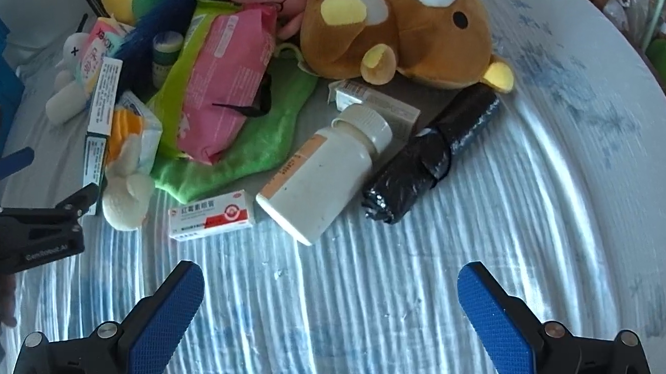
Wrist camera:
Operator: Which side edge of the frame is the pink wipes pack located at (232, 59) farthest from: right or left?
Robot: right
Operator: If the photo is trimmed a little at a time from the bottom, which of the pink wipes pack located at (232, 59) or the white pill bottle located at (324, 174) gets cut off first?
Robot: the white pill bottle
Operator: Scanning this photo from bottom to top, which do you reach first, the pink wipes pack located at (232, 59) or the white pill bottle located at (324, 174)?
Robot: the white pill bottle
